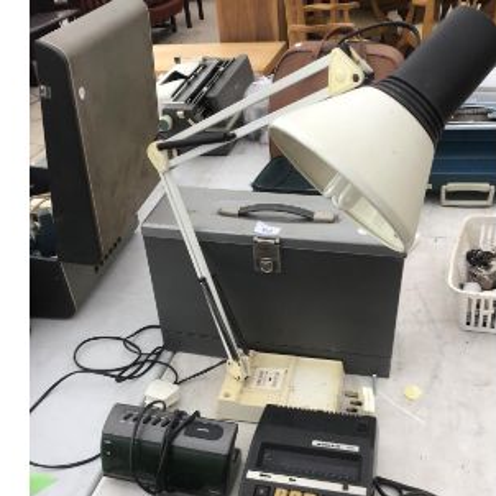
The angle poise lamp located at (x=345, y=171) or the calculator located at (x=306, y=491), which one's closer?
Looks like the angle poise lamp.

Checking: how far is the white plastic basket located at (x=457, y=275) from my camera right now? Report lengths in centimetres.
I'd say 136.4cm.

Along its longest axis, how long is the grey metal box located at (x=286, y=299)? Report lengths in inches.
Around 15.2in, longest side.

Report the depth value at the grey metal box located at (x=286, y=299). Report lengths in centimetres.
Close to 120.5cm.

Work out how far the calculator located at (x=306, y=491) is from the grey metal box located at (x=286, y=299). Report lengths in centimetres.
I get 30.9cm.

